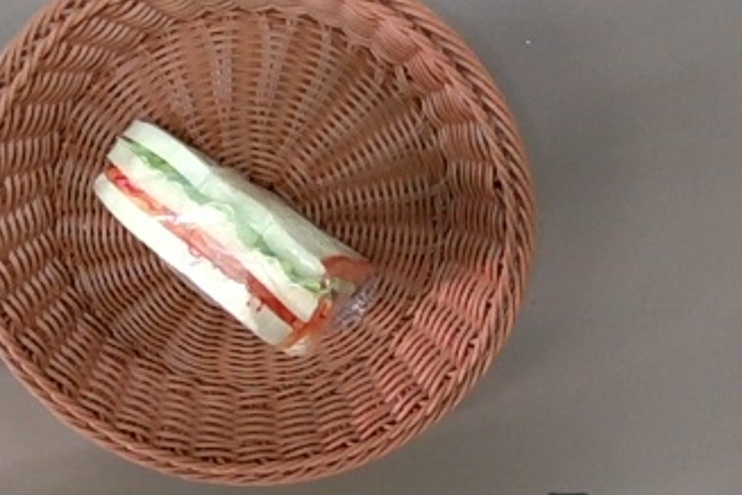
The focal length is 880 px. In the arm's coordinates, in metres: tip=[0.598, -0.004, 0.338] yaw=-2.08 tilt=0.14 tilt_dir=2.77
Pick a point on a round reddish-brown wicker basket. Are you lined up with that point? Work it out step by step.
Round reddish-brown wicker basket: at (291, 62)
Going straight down, the gripper lands at: (309, 104)
Gap right in the picture ≈ -0.008 m
Gap up in the picture ≈ 0.023 m
Picture right, in the arm's axes = (cos(yaw), sin(yaw)) = (cos(-2.08), sin(-2.08)) = (-0.487, -0.873)
Picture up, in the arm's axes = (-sin(yaw), cos(yaw)) = (0.873, -0.487)
Move = gap right × picture right + gap up × picture up = -0.008 × (-0.487, -0.873) + 0.023 × (0.873, -0.487) = (0.024, -0.004) m
Target = tip + move = (0.598, -0.004) + (0.024, -0.004) = (0.622, -0.008) m
Length of the move = √(0.024² + (-0.004)²) = 0.024 m
Lined up (within 0.02 m)? 0.024 ≥ 0.02, so no
